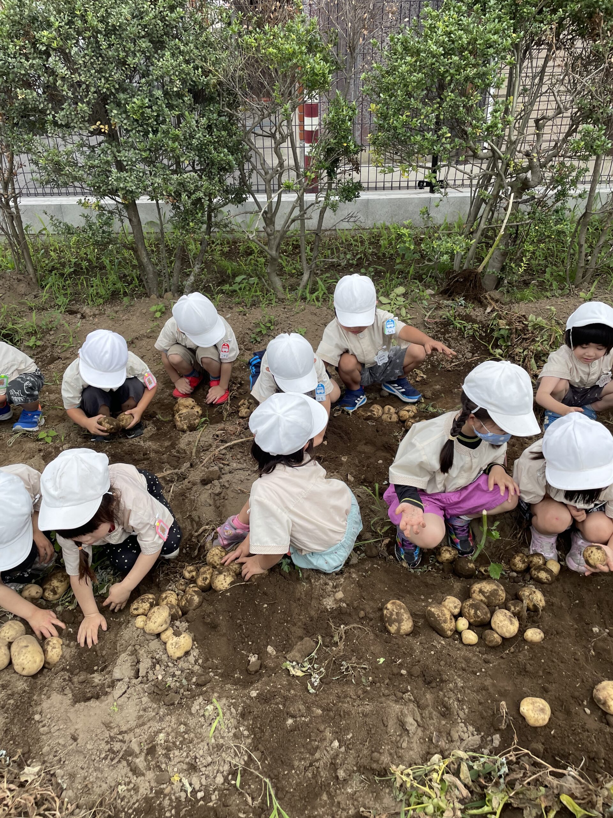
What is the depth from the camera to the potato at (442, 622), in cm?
243.6
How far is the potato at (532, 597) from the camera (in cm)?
251.6
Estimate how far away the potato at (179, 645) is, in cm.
238.7
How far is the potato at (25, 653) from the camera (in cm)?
235.4
